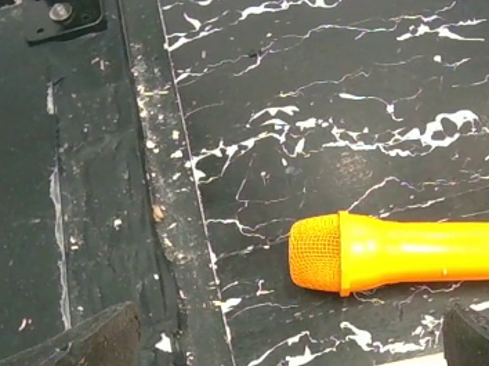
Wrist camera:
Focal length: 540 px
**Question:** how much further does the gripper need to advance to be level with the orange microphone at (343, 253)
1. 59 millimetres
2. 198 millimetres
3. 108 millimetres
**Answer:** 3

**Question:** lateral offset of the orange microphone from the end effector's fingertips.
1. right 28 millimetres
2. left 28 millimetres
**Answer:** 1

